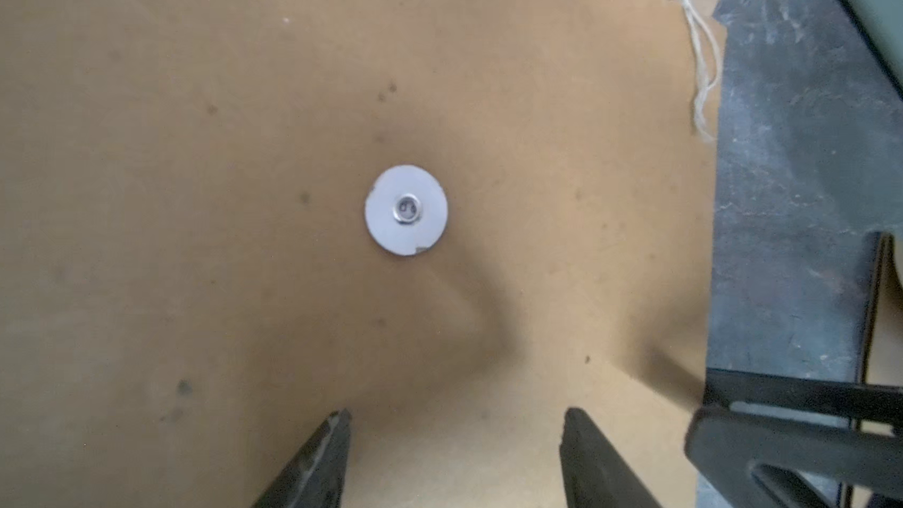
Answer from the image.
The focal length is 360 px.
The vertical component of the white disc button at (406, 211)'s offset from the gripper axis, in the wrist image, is 4.8 cm up.
